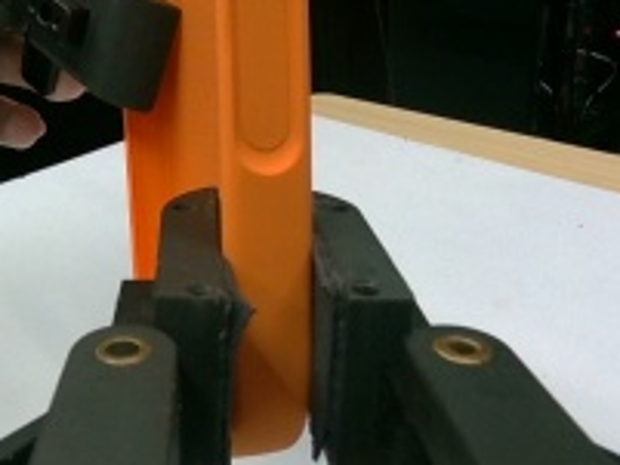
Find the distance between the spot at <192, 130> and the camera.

12.8 centimeters

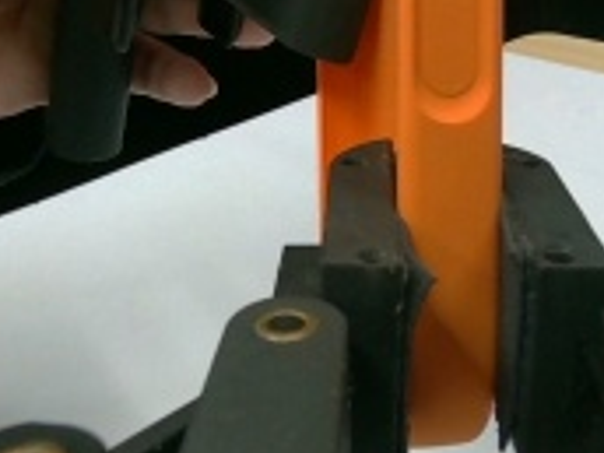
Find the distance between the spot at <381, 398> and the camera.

7.9 centimeters

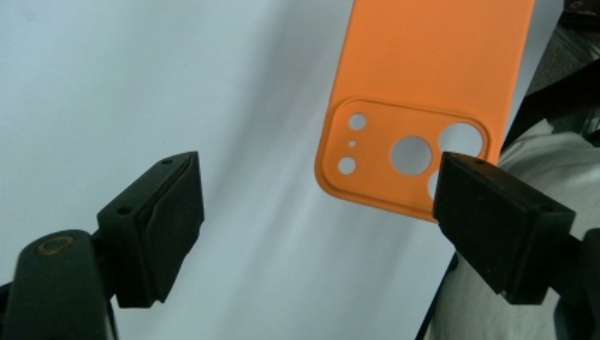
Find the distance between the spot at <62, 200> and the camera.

19.7 centimeters

